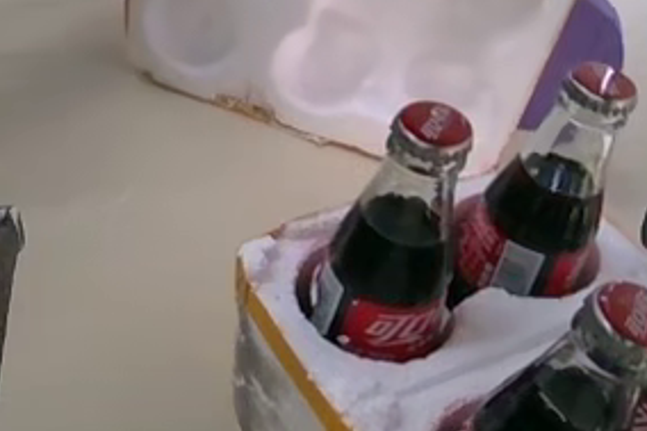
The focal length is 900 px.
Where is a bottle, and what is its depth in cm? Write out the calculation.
Position in the image: (527, 233)
Opposite edges: (515, 293), (563, 84)
Span in the image = sqrt((563 - 515)**2 + (293 - 84)**2) = 214 px
True span ~ 9.1 cm
Depth = focal length * true span / span in the image = 900 * 9.1 / 214 = 38.3 cm
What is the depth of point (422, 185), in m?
0.316
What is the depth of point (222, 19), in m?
0.555
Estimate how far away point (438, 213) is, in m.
0.323
